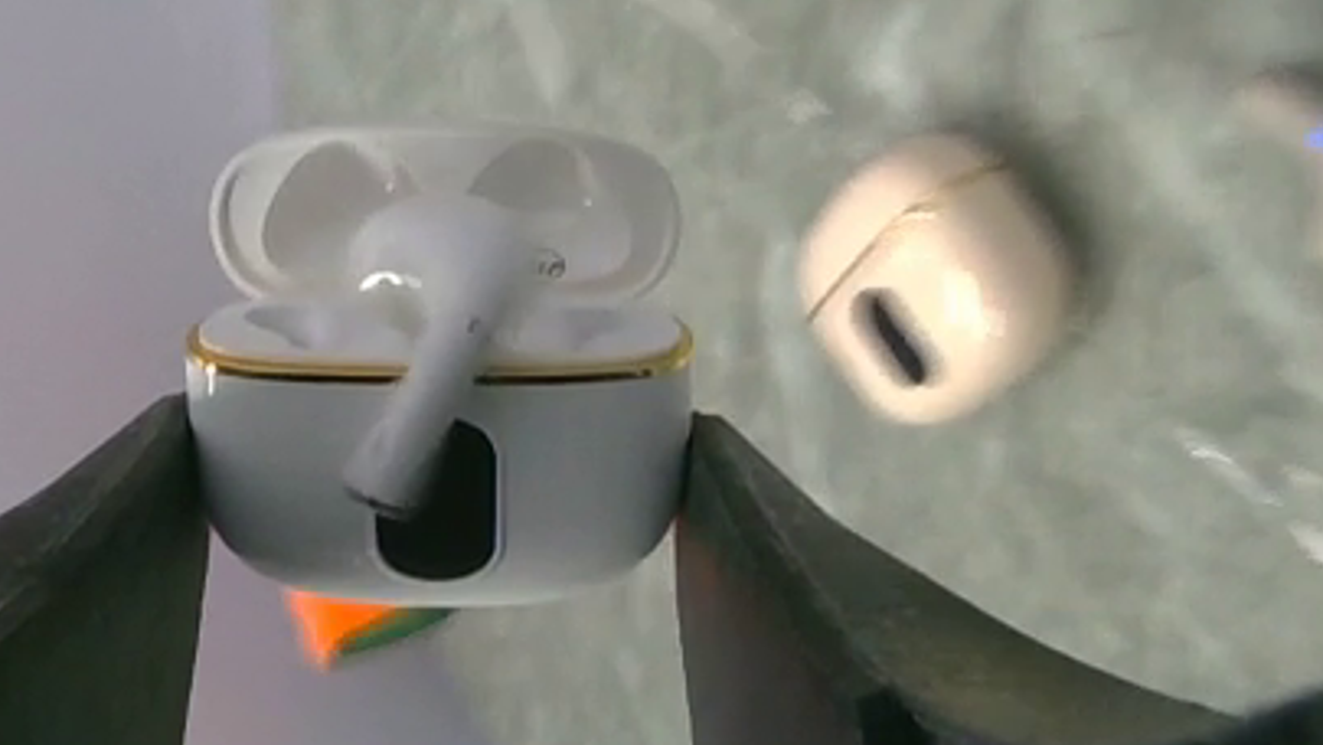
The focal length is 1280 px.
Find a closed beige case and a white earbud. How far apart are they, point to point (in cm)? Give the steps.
Closed beige case: pixel (929, 276), depth ≈ 20.9 cm
White earbud: pixel (436, 338), depth ≈ 13.1 cm
Gap across the image ≈ 7.6 cm
Depth gap = 20.9 - 13.1 = 7.8 cm
Total distance = √(gap across the image² + depth gap²) = √(7.6² + 7.8²) = 10.9 cm
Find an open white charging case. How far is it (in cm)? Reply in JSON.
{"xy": [547, 465], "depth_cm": 13.1}
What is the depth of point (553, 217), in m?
0.143
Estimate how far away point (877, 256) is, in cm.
21.8
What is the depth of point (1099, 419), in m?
0.217
